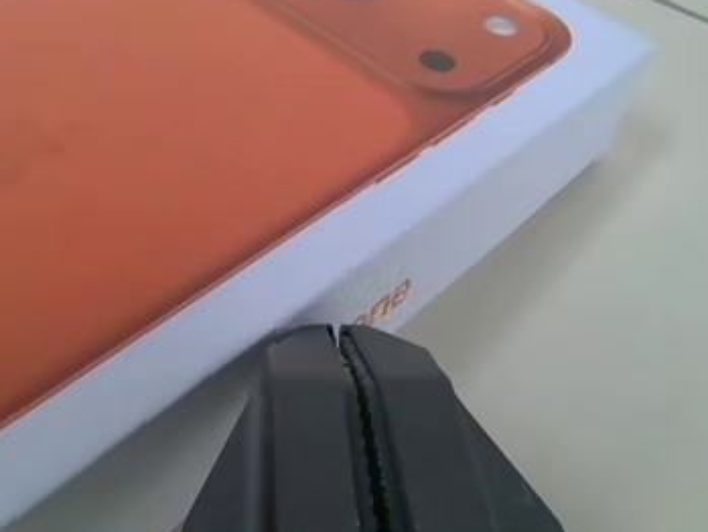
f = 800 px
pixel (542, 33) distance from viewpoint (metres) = 0.146
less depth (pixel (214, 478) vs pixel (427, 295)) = pixel (214, 478)
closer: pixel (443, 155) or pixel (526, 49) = pixel (443, 155)
